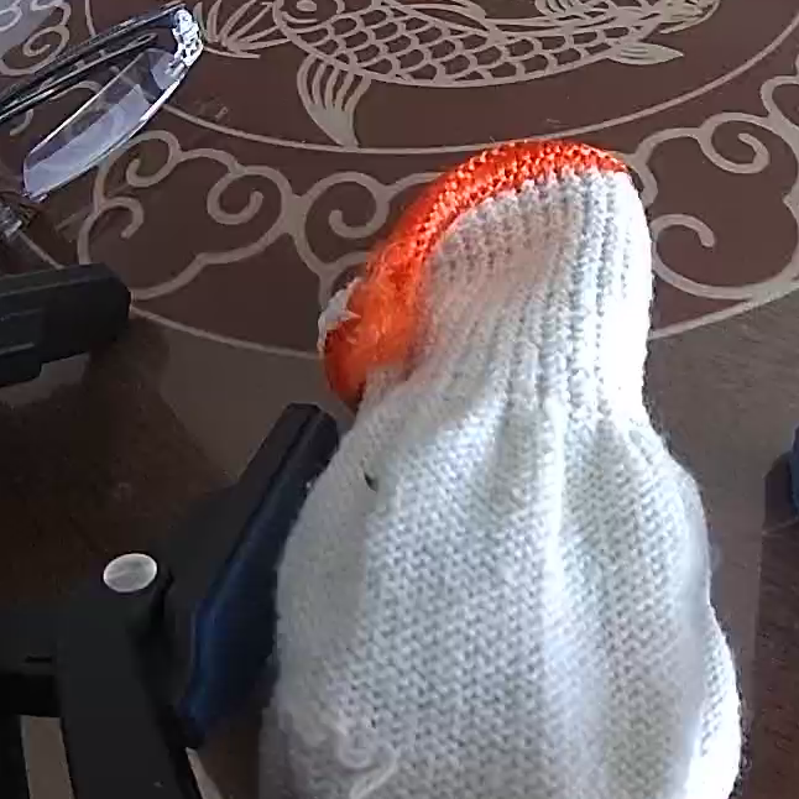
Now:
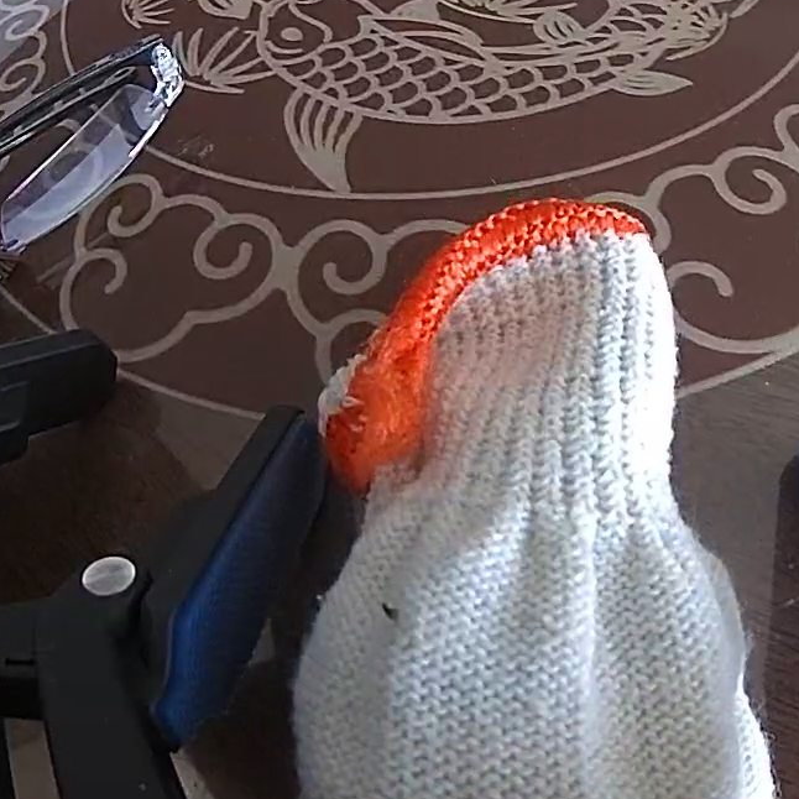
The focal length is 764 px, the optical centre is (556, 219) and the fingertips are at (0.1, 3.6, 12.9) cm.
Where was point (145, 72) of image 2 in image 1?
[166, 35]
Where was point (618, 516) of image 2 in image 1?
[588, 411]
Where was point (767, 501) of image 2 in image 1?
[751, 474]
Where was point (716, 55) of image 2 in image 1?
[708, 29]
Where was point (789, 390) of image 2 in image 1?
[766, 334]
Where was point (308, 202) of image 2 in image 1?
[317, 156]
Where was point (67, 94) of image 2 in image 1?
[89, 54]
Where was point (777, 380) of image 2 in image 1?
[755, 324]
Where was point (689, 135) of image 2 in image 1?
[678, 101]
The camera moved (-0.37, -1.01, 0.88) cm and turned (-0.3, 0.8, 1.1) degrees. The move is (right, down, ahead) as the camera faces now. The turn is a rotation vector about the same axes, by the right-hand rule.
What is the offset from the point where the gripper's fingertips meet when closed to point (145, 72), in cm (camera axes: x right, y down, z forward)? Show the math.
In image 1: (166, 35)
Lens distortion: too large to triangulate
Depth ≈ 15.5 cm
Right of the camera ≈ -9.5 cm
Down from the camera ≈ -3.4 cm
From the fingertips = (right, down, depth) - fingertips = (-9.5, -3.4, 15.5) - (0.1, 3.6, 12.9) = (-9.6, -7.0, 2.6) cm
Would the fingertips close on that exact spot? no
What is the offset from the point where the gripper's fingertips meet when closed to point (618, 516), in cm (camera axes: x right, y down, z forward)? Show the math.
In image 1: (588, 411)
Lens distortion: too large to triangulate
Depth ≈ 7.7 cm
Right of the camera ≈ 0.7 cm
Down from the camera ≈ 3.2 cm
From the fingertips = (right, down, depth) - fingertips = (0.7, 3.2, 7.7) - (0.1, 3.6, 12.9) = (0.6, -0.4, -5.2) cm
Would the fingertips close on that exact spot? maybe
